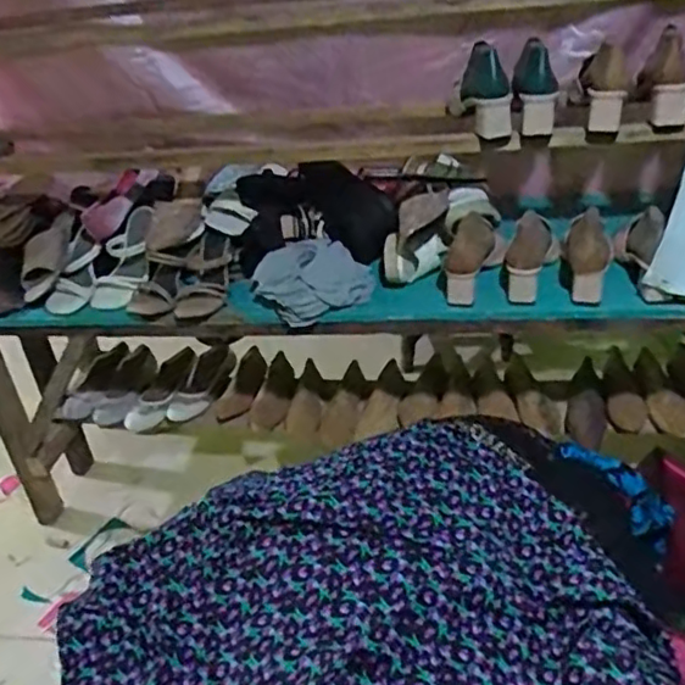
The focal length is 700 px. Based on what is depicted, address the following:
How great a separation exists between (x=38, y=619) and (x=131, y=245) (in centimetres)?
84.4

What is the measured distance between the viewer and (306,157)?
137.4 cm

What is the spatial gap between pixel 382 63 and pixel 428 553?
108.3 cm

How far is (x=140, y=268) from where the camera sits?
1.397 m

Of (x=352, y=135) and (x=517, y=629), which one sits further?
(x=352, y=135)

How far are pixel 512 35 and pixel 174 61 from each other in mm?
678

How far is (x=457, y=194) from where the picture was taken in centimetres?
128.9

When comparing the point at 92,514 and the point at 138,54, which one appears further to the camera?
the point at 92,514

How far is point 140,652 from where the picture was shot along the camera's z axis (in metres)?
0.749

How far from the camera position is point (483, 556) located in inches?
29.68

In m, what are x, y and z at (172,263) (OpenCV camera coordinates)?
(-0.322, -0.149, 1.323)

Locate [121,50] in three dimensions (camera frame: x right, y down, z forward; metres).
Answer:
(-0.429, -0.567, 1.354)

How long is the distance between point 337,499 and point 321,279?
20.27 inches

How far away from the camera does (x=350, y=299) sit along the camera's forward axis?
1216 mm

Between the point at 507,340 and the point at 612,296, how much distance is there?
82.9 centimetres

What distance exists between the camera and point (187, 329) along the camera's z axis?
1253mm

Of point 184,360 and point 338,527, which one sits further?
point 184,360

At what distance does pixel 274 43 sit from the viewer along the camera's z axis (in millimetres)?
1315

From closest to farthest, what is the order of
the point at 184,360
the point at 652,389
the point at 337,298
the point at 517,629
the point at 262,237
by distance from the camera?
1. the point at 517,629
2. the point at 337,298
3. the point at 262,237
4. the point at 652,389
5. the point at 184,360

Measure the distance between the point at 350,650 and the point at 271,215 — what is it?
0.860m

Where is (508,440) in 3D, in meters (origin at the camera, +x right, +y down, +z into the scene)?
(0.222, 0.131, 0.931)

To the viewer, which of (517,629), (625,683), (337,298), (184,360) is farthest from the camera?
(184,360)

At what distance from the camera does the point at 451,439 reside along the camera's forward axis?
0.888 meters
